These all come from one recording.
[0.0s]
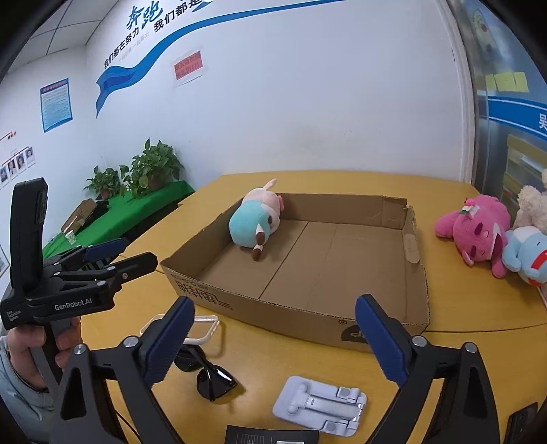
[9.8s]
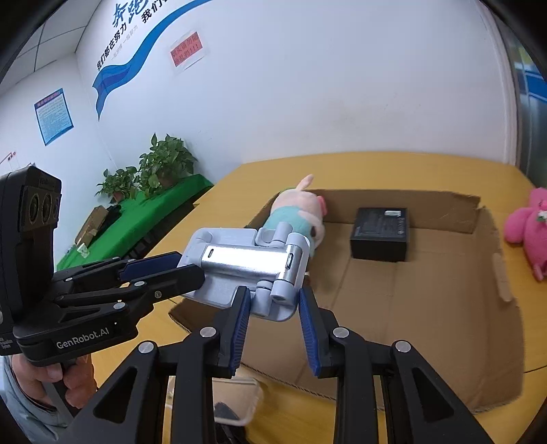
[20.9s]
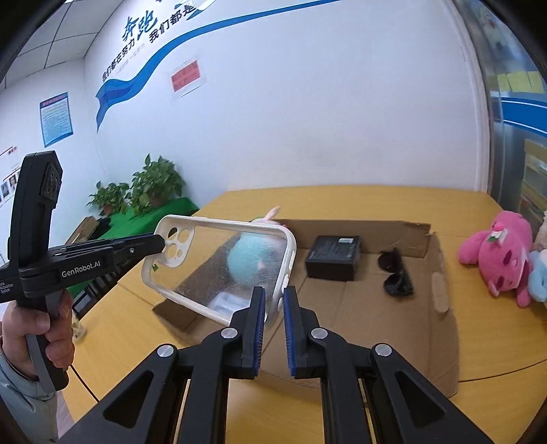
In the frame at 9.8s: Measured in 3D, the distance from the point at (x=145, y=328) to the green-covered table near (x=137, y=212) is ninety-nine centimetres.
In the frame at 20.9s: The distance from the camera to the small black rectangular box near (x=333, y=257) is thirty-nine centimetres.
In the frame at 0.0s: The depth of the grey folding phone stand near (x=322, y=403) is eighteen centimetres.
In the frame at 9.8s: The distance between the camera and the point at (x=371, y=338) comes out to twenty-three centimetres.
